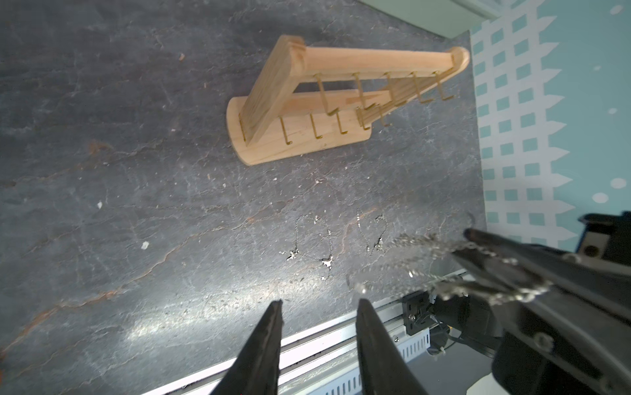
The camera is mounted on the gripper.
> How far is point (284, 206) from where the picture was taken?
Estimated at 33.3cm.
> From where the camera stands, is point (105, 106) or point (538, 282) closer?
Closer: point (538, 282)
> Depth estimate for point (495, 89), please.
I'd say 64.2cm.
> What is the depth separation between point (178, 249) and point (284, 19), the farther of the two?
8.8cm farther.
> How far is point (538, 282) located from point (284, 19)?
Around 41.9cm.
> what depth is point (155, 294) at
Depth: 25.2cm.
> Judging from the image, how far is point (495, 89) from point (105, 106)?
About 87.1cm, straight-line.
